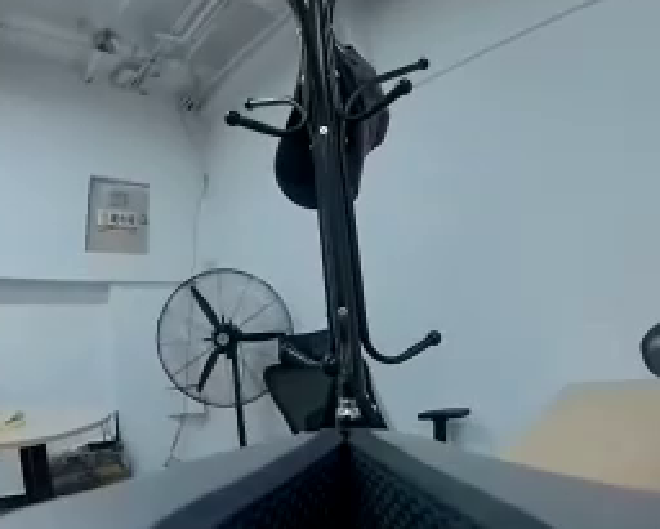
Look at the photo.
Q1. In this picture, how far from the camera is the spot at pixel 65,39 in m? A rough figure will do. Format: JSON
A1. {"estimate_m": 2.0}

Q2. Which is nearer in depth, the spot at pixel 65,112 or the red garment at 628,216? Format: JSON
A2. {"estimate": null}

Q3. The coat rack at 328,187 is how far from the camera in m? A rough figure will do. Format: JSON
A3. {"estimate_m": 0.5}

